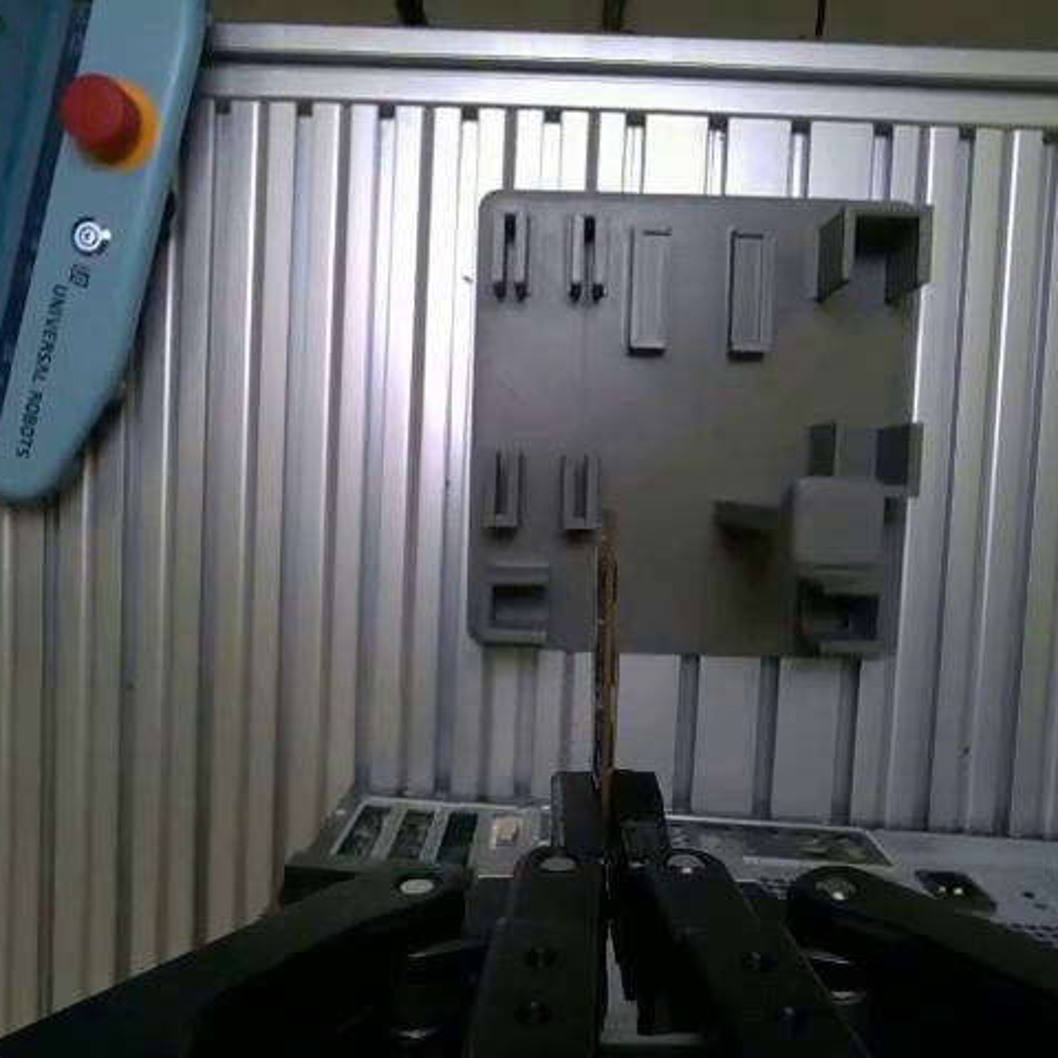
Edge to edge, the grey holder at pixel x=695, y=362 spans 0.20 m.
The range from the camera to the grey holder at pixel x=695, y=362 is 0.41 m.
